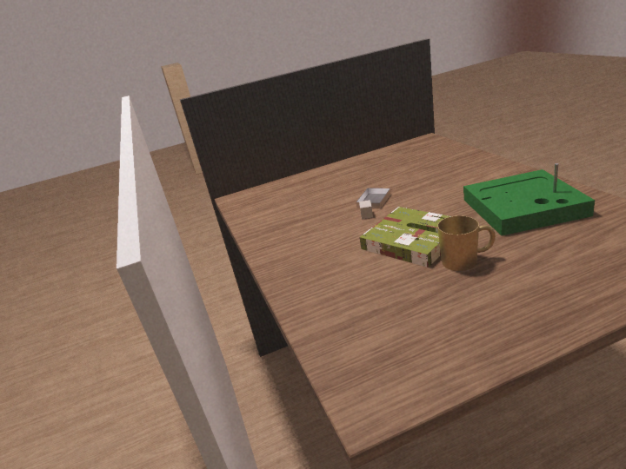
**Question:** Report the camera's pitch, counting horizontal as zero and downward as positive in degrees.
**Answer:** 28

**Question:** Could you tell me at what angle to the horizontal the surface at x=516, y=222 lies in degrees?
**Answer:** 90

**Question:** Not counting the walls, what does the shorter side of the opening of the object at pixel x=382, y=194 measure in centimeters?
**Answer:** 6.5

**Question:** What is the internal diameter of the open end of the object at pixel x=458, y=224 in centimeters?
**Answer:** 7.7

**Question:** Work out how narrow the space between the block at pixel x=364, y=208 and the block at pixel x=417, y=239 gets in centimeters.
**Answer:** 6.5

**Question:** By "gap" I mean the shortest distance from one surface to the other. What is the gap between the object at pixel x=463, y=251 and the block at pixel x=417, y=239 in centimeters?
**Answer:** 0.8

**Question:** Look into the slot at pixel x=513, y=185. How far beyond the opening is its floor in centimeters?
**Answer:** 0.4

